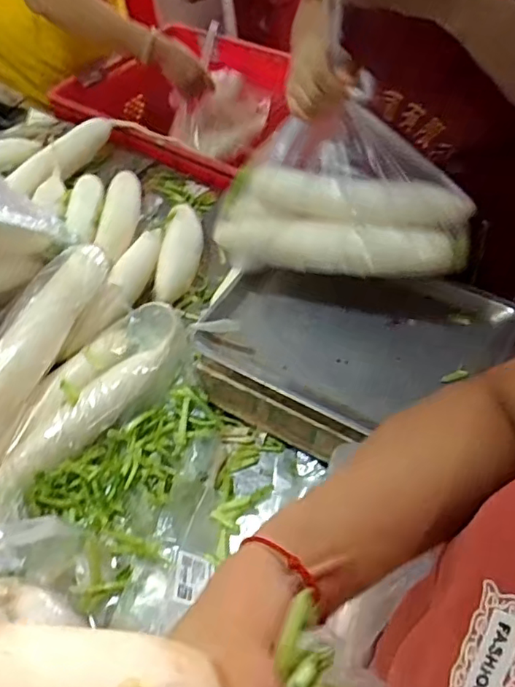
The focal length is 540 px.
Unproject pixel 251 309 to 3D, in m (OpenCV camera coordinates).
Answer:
(-0.008, -0.045, 0.720)

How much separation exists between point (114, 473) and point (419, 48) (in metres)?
0.60

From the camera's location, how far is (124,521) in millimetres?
614

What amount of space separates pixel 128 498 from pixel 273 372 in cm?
22.4

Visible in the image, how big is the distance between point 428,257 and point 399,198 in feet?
0.24

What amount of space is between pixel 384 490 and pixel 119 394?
421mm

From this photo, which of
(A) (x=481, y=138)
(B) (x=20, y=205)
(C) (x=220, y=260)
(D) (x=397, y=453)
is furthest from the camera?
(C) (x=220, y=260)

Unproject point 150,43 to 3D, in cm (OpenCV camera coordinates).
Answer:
(-21.9, -61.6, 111.3)

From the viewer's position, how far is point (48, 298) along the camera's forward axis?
71.5cm

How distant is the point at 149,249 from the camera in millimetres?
843

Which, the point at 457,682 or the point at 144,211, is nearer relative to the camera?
the point at 457,682

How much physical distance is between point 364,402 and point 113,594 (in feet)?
1.12

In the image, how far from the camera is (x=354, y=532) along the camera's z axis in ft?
0.95

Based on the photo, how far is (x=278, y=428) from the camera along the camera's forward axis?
26.09 inches

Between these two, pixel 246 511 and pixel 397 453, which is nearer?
pixel 397 453

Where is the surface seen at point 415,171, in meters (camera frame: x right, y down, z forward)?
(0.175, -0.191, 0.602)

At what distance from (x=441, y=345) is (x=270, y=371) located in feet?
0.68

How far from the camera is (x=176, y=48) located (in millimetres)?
1101

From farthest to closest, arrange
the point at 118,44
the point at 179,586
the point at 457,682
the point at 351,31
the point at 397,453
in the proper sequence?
1. the point at 118,44
2. the point at 351,31
3. the point at 179,586
4. the point at 397,453
5. the point at 457,682

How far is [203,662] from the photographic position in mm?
193

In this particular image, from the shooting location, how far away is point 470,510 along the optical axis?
322mm

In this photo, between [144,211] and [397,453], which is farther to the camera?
[144,211]

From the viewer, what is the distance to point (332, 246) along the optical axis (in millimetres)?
636
